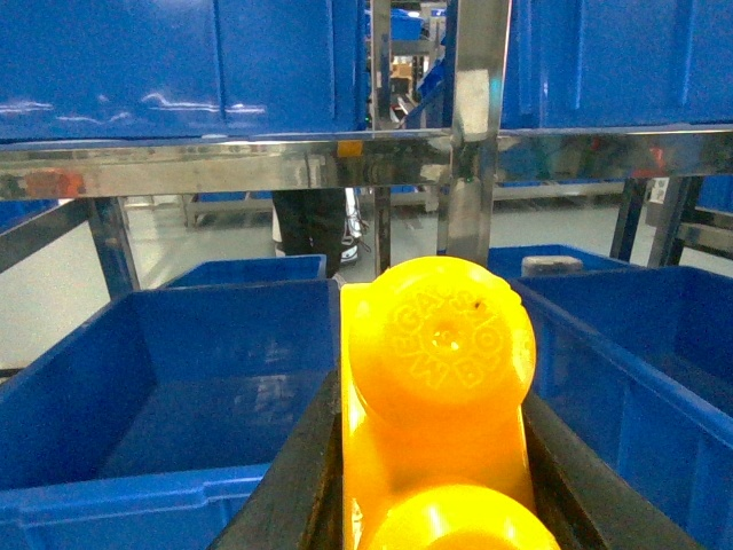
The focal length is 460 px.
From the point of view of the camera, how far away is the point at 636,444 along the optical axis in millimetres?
478

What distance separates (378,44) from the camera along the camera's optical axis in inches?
39.32

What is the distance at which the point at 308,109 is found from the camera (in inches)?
17.55

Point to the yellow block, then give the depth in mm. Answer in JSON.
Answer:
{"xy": [435, 390], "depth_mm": 64}

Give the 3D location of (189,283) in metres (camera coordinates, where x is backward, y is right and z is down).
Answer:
(-1.155, -0.467, -0.003)

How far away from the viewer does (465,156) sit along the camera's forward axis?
0.379m

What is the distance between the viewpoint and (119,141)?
0.408 meters

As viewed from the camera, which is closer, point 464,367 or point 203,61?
point 464,367

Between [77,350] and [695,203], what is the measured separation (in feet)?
4.254

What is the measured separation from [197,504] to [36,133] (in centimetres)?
35.6

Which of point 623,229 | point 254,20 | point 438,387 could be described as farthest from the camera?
point 623,229

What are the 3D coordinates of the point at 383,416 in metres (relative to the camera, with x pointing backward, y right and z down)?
(-0.069, 0.001, 0.020)

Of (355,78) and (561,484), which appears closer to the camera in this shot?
(561,484)

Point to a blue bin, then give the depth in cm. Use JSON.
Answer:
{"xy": [172, 402], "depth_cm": 76.1}

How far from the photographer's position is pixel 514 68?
1.462 ft

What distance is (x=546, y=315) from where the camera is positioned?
0.659 meters

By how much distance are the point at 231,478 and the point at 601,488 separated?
1.051 feet

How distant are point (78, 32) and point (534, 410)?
0.489m

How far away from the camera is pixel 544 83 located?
421 millimetres
